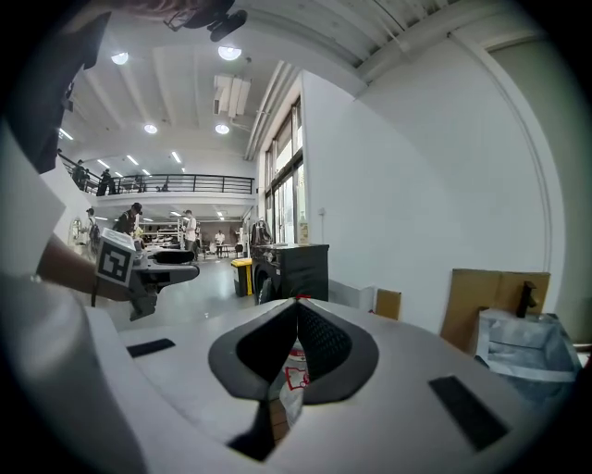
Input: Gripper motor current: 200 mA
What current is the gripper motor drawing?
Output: The gripper motor is drawing 200 mA.
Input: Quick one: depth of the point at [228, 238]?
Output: 6.33 m
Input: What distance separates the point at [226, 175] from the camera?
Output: 5.78 m
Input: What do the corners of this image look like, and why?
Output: The corners are dark because the wide fisheye lens gives a rounded view.
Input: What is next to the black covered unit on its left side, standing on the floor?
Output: A black and yellow bin stands next to it.
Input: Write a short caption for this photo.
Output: A fisheye view past a gripper's dark jaws into a bright, high-ceilinged hall with people in the background.
